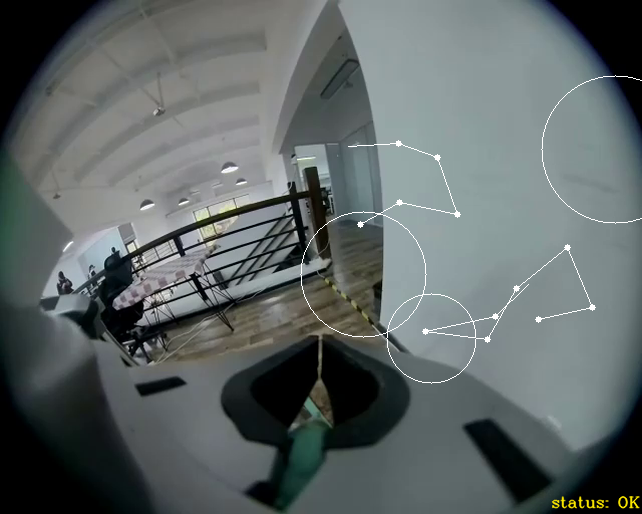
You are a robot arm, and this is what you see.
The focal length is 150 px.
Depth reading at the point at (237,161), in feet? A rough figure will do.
15 ft
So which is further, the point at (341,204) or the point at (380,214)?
The point at (341,204)
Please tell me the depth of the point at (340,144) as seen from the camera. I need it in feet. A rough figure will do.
13 ft
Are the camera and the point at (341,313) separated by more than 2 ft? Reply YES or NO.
YES
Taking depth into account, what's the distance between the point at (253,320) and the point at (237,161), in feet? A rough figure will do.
19 ft
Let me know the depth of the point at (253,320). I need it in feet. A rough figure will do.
4 ft
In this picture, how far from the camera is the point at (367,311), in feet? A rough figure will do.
4 ft
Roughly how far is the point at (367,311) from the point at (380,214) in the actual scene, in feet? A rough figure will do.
9 ft
